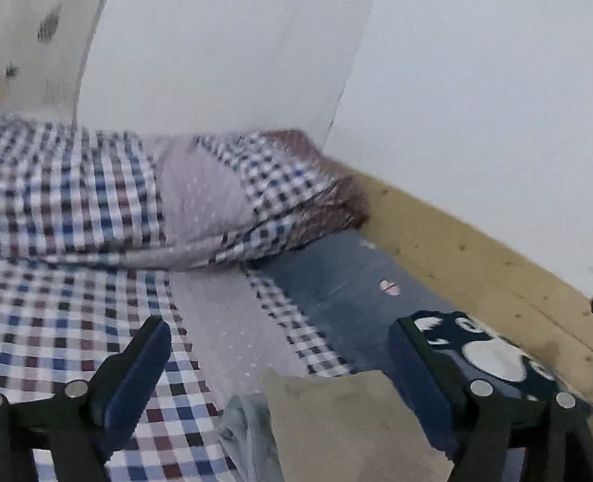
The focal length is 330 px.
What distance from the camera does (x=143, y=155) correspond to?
76.8 centimetres

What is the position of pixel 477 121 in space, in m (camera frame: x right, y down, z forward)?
(0.579, -0.371, 0.862)

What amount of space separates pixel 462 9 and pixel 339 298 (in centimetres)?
112.8

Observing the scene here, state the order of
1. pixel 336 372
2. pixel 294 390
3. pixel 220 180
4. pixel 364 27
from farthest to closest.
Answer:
pixel 364 27 → pixel 220 180 → pixel 336 372 → pixel 294 390

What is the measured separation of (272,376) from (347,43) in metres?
1.384

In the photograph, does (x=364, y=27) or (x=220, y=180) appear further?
(x=364, y=27)

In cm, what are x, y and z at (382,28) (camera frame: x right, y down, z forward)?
(39.5, -92.8, 116.8)

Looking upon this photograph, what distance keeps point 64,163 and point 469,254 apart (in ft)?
3.496

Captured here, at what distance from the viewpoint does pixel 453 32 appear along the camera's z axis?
35.66 inches

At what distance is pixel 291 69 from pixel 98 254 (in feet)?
3.321

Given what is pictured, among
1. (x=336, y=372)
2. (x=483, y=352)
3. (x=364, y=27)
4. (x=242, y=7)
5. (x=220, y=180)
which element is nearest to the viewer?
(x=483, y=352)

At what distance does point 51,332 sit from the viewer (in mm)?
430

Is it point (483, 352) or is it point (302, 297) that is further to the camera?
point (302, 297)

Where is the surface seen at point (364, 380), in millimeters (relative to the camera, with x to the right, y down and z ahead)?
(117, 236, 509)

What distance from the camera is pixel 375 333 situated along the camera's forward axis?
2.309 feet

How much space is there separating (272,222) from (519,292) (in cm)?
70.1

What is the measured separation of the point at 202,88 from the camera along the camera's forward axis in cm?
104.9

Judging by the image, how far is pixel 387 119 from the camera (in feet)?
3.790

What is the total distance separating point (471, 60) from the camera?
34.05 inches

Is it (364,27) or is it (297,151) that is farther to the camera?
(364,27)

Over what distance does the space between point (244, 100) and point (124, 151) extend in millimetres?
562

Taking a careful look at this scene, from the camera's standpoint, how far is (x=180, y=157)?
0.832 metres

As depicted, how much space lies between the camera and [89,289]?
0.579m
